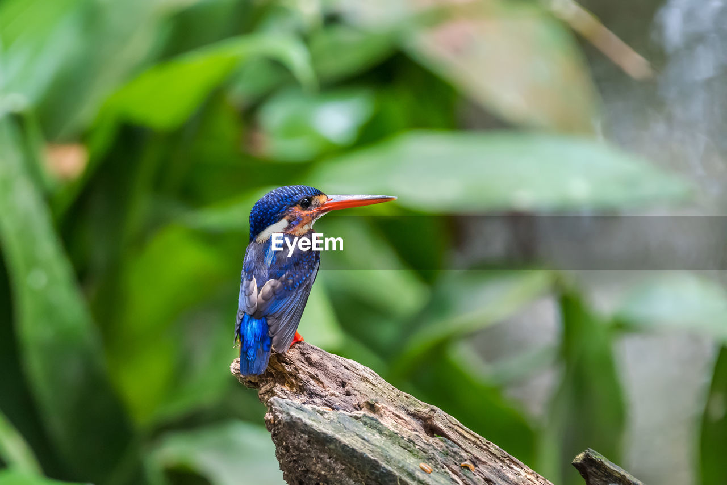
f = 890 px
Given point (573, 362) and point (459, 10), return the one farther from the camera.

point (459, 10)

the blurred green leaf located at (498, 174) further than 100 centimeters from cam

no

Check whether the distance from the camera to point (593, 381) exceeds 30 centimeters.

yes

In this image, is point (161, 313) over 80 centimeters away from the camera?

no

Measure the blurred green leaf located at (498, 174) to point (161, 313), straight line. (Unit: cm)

26.5 centimeters

